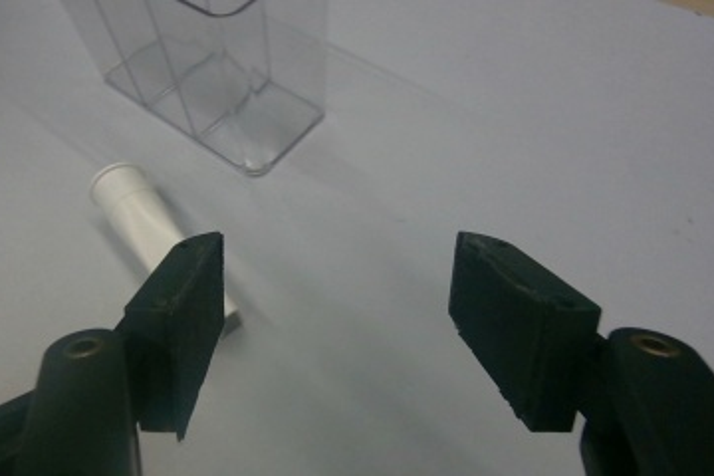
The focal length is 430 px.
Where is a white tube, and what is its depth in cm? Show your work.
Pixel: (121, 193)
Endpoints: (113, 229), (159, 197)
Size in pixels = sqrt((159 - 113)^2 + (229 - 197)^2) = 56 px
Real size: about 2.3 cm
Depth = focal length * real size / size in pixels = 430 * 2.3 / 56 = 17.7 cm
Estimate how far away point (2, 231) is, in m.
0.205
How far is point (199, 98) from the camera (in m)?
0.184
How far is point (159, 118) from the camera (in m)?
0.235
